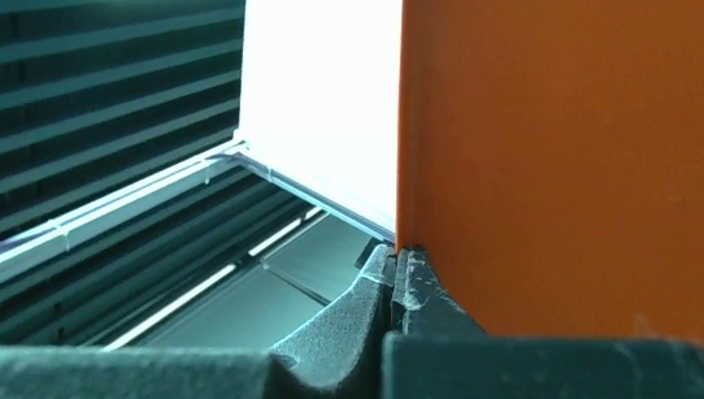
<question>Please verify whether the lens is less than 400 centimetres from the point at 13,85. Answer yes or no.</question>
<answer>yes</answer>
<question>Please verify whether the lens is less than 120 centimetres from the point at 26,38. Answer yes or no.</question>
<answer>no</answer>
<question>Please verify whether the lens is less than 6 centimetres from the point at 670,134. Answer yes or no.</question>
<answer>no</answer>
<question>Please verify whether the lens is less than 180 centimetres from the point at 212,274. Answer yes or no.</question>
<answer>no</answer>
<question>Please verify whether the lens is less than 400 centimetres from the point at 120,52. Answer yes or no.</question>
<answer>yes</answer>
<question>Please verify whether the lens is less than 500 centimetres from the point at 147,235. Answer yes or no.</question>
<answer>yes</answer>
